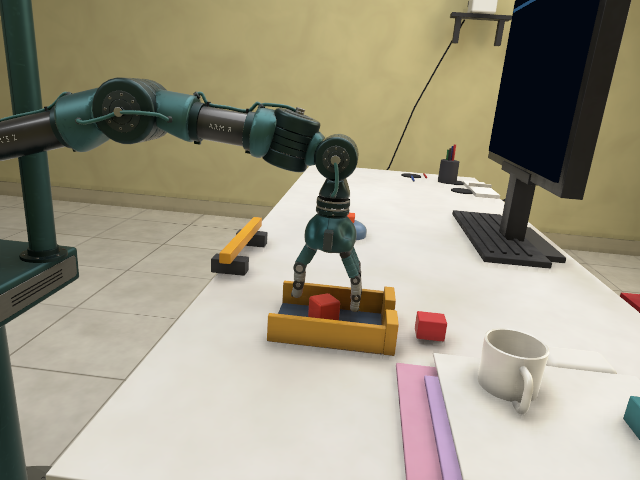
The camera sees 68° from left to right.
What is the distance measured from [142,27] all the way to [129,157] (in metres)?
1.128

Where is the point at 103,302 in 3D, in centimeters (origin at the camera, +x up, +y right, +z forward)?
(-34.1, -118.0, 257.2)

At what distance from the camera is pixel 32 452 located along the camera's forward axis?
1532 millimetres

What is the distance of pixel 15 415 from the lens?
111.3 cm

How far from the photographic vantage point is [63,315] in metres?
2.404

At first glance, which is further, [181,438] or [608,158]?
[608,158]

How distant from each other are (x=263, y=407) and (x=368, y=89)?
3.672 meters

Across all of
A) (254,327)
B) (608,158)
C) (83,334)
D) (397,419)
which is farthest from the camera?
(608,158)

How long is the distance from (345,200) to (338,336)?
0.763 feet

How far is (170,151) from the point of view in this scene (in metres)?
4.300

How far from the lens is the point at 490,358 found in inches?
26.35

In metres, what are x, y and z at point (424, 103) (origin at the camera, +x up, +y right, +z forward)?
(1.143, 0.875, 3.953)

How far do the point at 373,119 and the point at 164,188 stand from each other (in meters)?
2.023

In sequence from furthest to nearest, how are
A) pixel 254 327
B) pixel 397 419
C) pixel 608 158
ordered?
pixel 608 158 → pixel 254 327 → pixel 397 419

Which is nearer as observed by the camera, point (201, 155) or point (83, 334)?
point (83, 334)

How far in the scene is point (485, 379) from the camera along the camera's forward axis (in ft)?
2.238

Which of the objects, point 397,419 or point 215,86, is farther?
point 215,86

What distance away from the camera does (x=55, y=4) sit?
4025 mm

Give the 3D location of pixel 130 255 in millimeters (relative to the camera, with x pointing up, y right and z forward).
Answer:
(-107, -1314, 3273)

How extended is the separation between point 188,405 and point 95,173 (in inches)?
171.06

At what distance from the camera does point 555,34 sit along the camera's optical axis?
3.918 ft

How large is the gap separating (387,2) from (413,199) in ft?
8.012

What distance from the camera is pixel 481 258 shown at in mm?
1328
